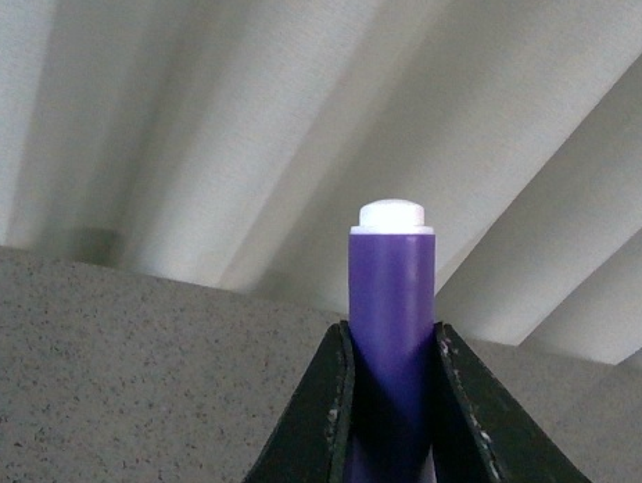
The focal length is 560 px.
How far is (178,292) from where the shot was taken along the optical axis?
1.254 feet

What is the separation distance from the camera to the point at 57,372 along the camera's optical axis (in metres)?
0.294

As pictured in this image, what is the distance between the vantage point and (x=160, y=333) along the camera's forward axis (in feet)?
1.140

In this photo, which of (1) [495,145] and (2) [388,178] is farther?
(2) [388,178]

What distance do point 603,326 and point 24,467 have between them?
0.536 metres

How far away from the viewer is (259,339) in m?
0.385

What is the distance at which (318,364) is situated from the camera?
0.274ft

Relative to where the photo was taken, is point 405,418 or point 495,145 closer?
point 405,418

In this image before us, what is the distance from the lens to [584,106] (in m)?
0.345

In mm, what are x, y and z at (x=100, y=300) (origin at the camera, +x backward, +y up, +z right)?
(-343, -36, -135)

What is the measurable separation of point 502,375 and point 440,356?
0.448m

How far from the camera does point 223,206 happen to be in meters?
0.356

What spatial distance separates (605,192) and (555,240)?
5.7cm

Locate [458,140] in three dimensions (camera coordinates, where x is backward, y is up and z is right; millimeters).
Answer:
(-381, 70, 96)

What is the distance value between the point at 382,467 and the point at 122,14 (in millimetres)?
279

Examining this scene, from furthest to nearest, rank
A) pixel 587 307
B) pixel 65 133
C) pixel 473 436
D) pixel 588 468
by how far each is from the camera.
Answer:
pixel 587 307, pixel 588 468, pixel 65 133, pixel 473 436

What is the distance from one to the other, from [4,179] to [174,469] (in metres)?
0.182

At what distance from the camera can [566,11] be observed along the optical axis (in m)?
0.322

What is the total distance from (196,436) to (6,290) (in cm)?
13.5

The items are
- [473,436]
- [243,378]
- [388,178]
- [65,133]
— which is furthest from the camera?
[388,178]

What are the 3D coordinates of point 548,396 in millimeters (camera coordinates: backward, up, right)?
(-513, -145, 213)

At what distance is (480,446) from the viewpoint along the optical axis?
0.231ft
